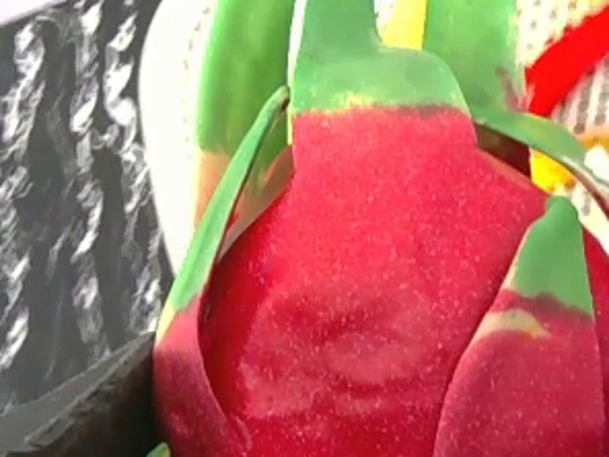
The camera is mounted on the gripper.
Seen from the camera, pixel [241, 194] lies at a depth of fourteen centimetres.
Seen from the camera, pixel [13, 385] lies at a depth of sixty-nine centimetres.
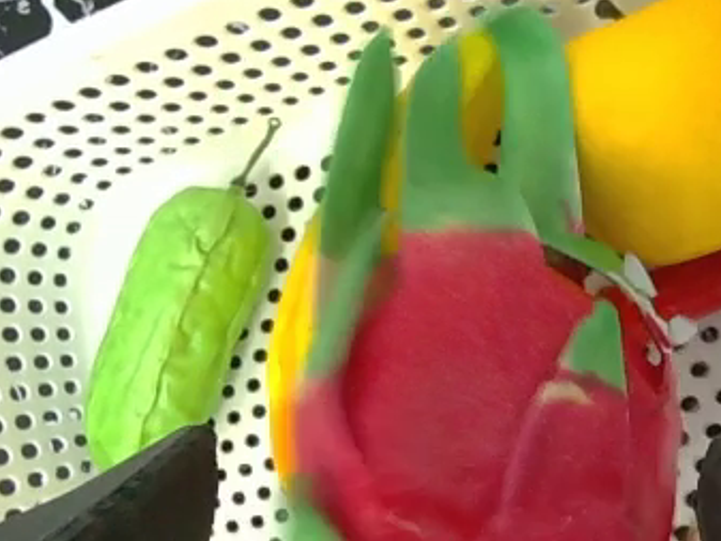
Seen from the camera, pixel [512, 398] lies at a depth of fifteen centimetres.
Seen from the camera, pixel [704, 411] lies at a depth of twenty-seven centimetres.
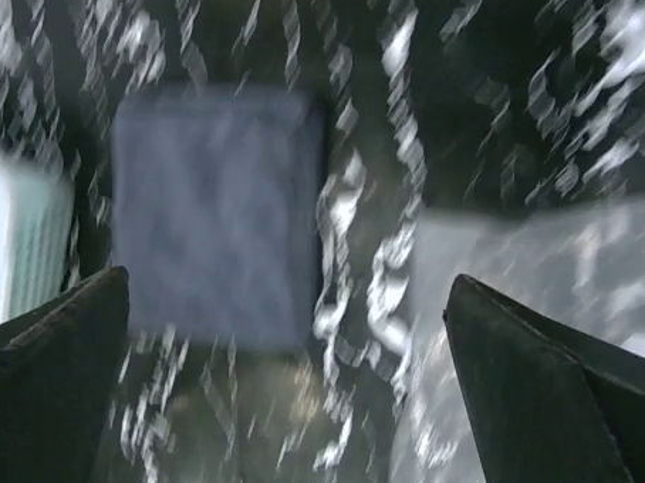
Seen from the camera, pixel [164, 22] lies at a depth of thirty-eight centimetres.
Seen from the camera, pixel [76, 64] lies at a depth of forty-one centimetres.
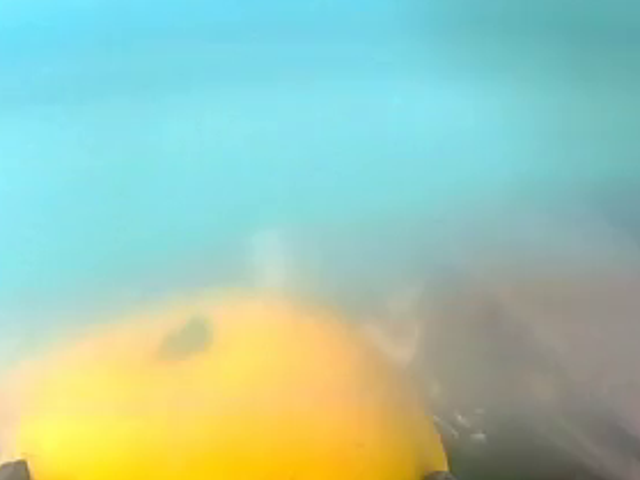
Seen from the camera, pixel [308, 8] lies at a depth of twenty-two centimetres.
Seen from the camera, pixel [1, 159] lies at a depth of thirty centimetres.
